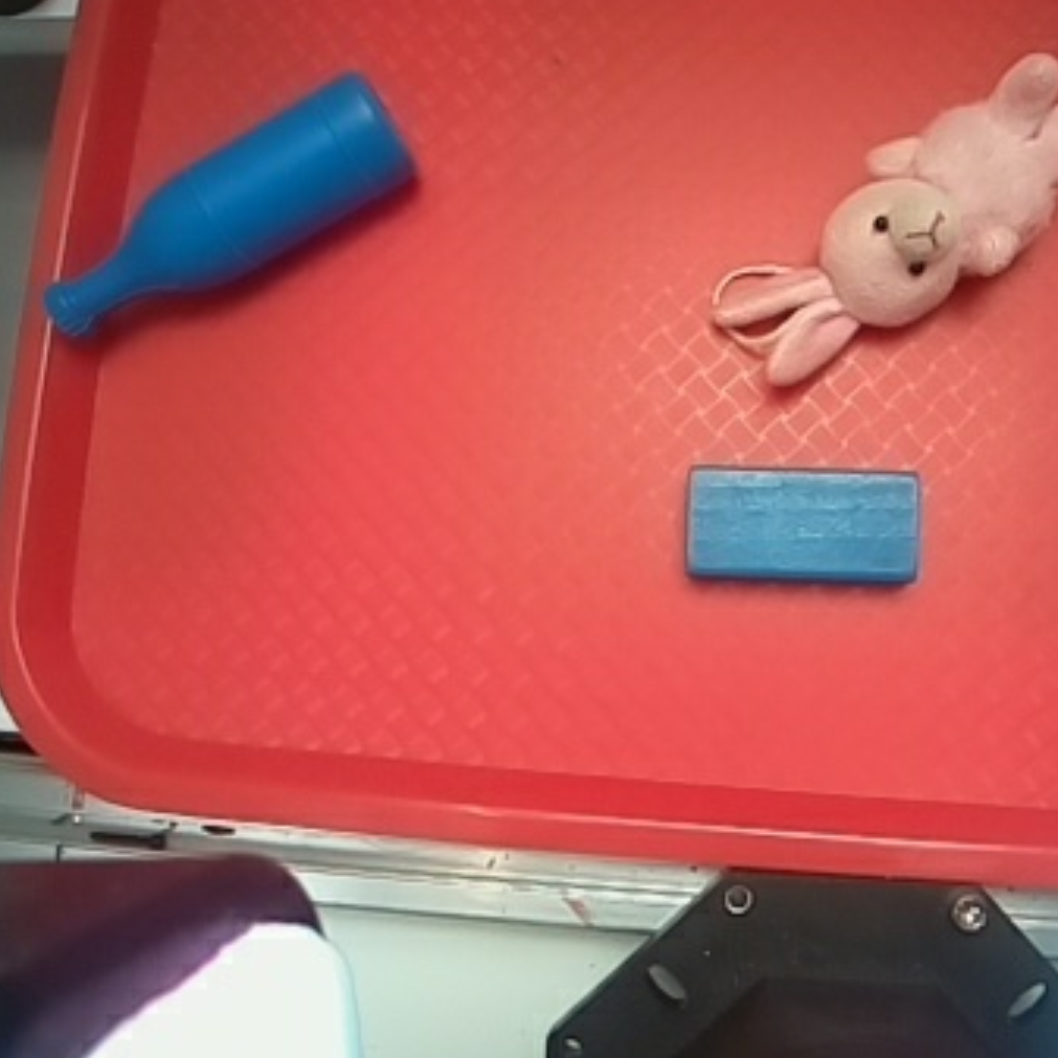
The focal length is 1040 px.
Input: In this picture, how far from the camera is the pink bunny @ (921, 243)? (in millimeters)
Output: 263
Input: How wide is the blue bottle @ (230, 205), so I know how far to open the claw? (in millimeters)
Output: 31
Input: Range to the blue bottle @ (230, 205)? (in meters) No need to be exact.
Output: 0.28
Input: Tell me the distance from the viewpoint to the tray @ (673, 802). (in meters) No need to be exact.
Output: 0.29
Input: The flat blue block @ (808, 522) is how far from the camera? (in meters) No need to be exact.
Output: 0.28
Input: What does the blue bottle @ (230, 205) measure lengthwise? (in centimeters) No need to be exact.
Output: 11
